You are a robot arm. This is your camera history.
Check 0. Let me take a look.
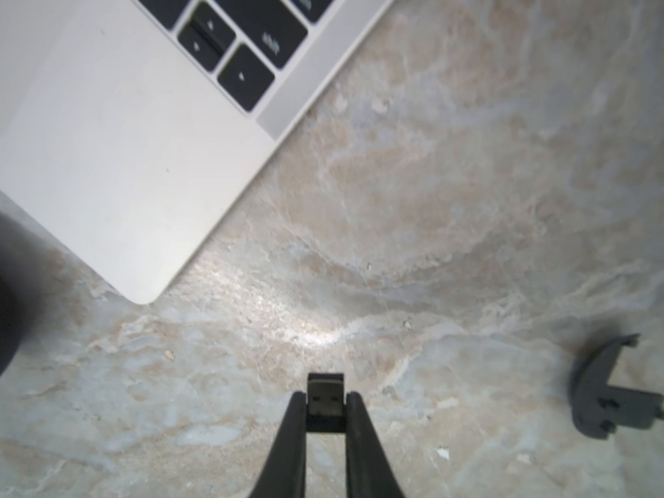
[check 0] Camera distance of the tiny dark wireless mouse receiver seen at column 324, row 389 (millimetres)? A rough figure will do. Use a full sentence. The distance from the camera to the tiny dark wireless mouse receiver seen at column 324, row 389 is 92 millimetres.
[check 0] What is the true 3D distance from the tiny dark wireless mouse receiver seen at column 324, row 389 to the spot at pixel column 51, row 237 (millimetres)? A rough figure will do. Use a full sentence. The 3D distance between the tiny dark wireless mouse receiver seen at column 324, row 389 and the spot at pixel column 51, row 237 comes to 145 millimetres.
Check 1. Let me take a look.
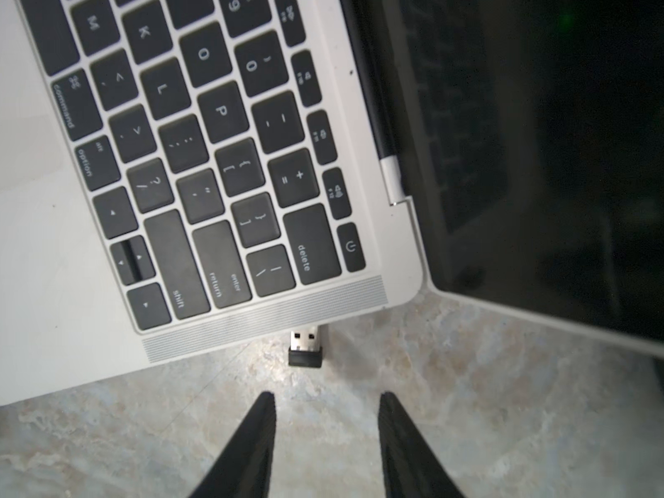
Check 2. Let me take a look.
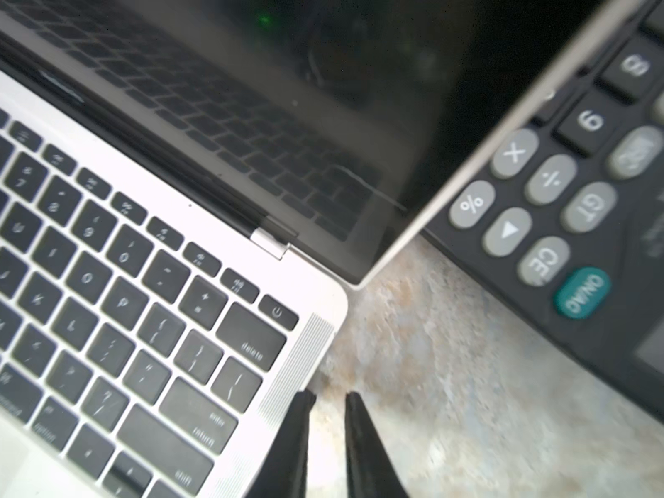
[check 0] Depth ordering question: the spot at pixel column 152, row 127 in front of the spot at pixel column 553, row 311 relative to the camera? Yes.
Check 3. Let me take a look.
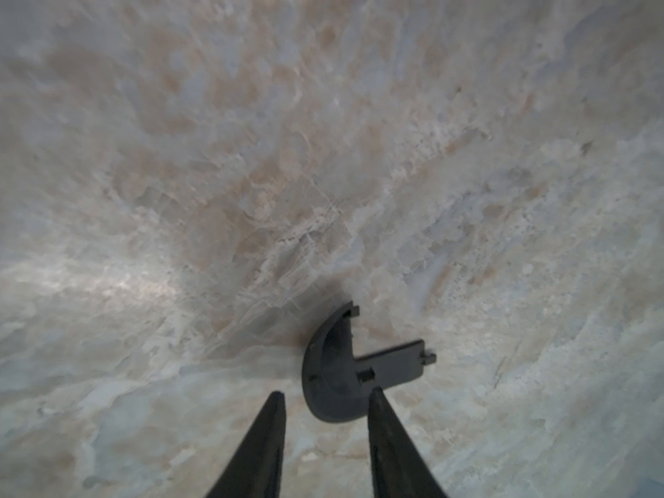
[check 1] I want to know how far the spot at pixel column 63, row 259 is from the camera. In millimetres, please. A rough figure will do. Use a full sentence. The estimated depth of the spot at pixel column 63, row 259 from the camera is 119 millimetres.
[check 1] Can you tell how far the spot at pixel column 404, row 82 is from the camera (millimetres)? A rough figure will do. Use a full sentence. The picture puts the spot at pixel column 404, row 82 at a depth of 92 millimetres.
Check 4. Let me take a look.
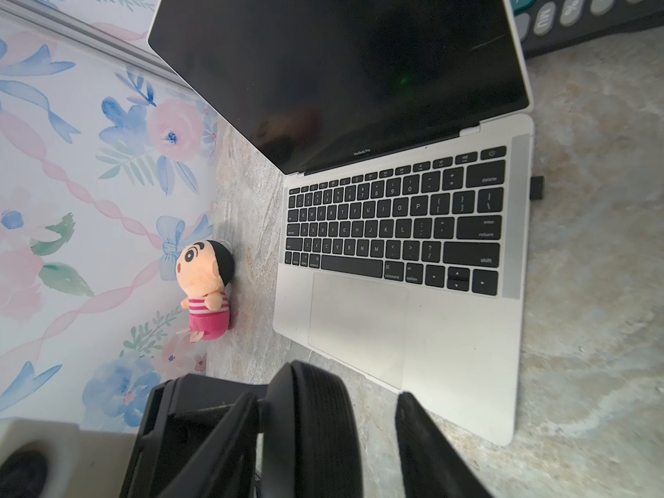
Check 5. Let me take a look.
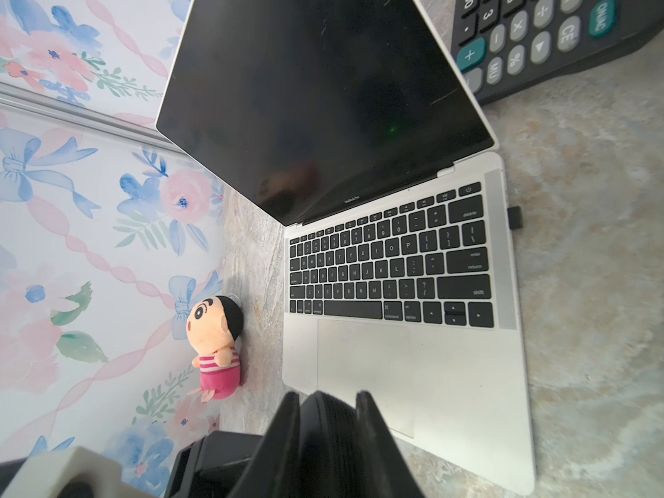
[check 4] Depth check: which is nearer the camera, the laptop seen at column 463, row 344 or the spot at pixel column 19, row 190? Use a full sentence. Checking the laptop seen at column 463, row 344 against the spot at pixel column 19, row 190, the one with less depth is the laptop seen at column 463, row 344.
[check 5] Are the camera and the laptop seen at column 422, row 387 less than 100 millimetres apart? No.
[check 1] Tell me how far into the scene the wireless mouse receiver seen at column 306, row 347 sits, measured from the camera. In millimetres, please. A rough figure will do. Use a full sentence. The scene depth at the wireless mouse receiver seen at column 306, row 347 is 120 millimetres.
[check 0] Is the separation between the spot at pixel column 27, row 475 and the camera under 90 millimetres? No.
